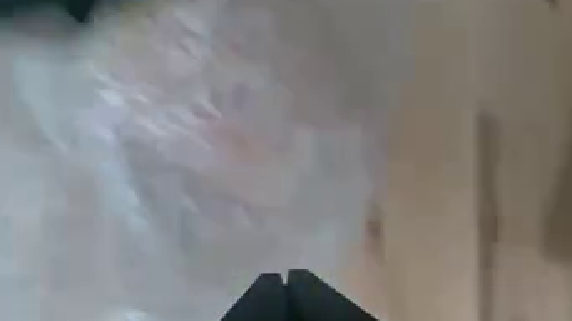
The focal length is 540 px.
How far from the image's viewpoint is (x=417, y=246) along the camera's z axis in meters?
0.270

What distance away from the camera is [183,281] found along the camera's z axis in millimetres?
247

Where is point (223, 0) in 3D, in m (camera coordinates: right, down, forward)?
(-0.031, -0.077, 0.267)

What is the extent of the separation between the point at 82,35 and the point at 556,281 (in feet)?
0.857

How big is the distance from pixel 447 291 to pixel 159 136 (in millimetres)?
159

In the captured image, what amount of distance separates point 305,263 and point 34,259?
126 mm

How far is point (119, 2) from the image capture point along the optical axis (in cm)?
25.7

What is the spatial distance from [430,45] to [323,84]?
0.059 meters

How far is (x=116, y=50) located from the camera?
0.254 metres

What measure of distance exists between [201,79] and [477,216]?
151 millimetres

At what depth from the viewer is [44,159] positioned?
0.791 ft

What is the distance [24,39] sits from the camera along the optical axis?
0.807 ft

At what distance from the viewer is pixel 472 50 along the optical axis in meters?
0.288

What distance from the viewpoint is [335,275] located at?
0.261 metres

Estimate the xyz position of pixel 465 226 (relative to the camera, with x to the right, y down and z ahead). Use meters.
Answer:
(0.088, 0.033, 0.276)

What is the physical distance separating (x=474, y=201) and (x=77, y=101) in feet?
0.651

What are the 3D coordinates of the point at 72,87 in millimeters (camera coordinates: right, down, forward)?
(-100, -34, 248)

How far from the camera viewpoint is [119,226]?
24.4 centimetres
